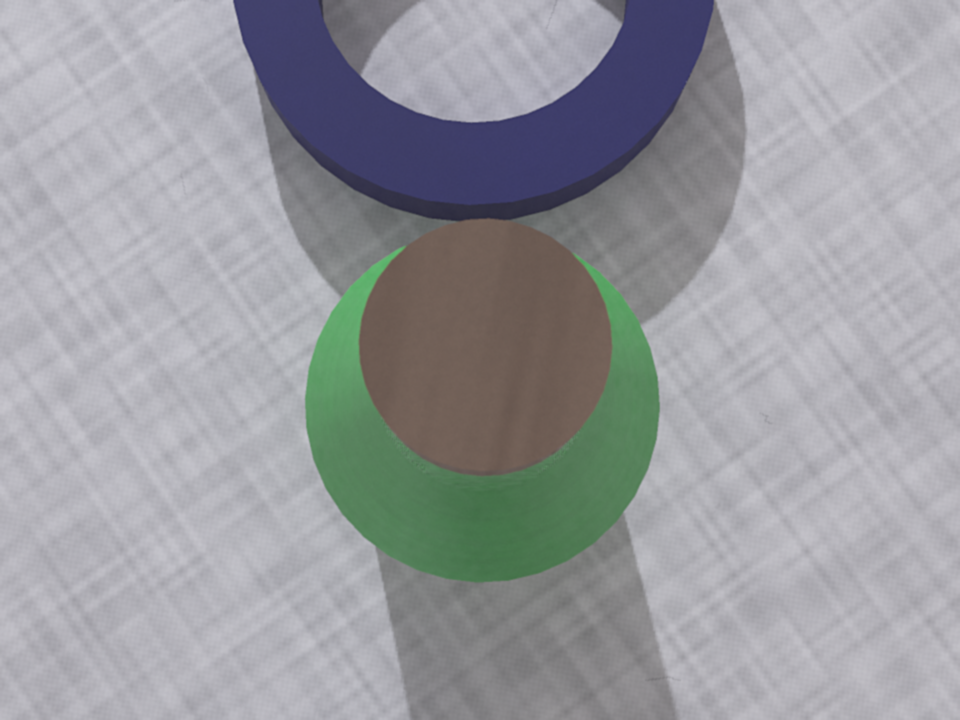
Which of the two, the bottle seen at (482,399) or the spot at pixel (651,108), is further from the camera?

the spot at pixel (651,108)

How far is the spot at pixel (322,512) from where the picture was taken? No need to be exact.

about 17in

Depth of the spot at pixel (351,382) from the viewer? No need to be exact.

about 11in

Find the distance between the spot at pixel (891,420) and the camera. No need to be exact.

about 18in

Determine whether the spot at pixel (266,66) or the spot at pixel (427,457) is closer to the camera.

the spot at pixel (427,457)

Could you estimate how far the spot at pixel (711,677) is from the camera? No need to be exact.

about 17in

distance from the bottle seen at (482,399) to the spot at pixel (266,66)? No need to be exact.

about 9in

